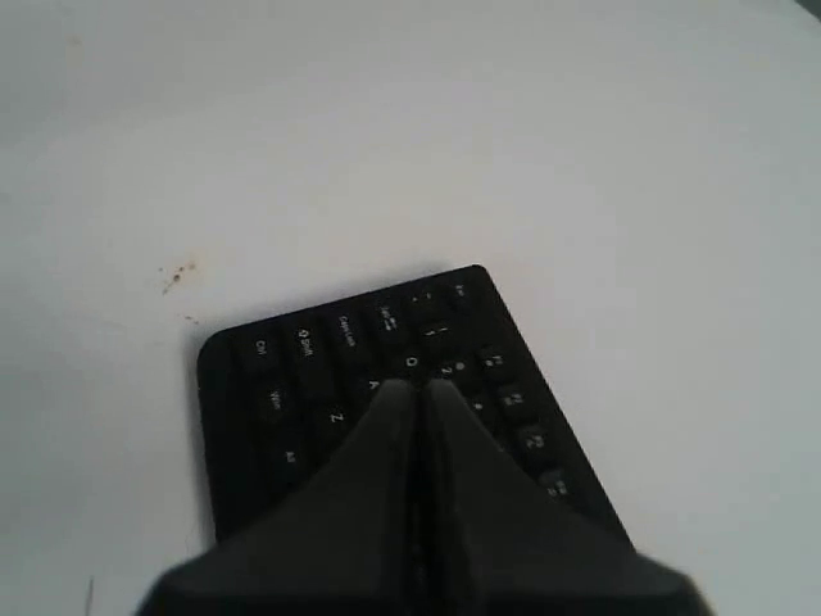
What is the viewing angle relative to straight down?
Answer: about 32 degrees
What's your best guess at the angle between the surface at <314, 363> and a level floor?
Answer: about 3 degrees
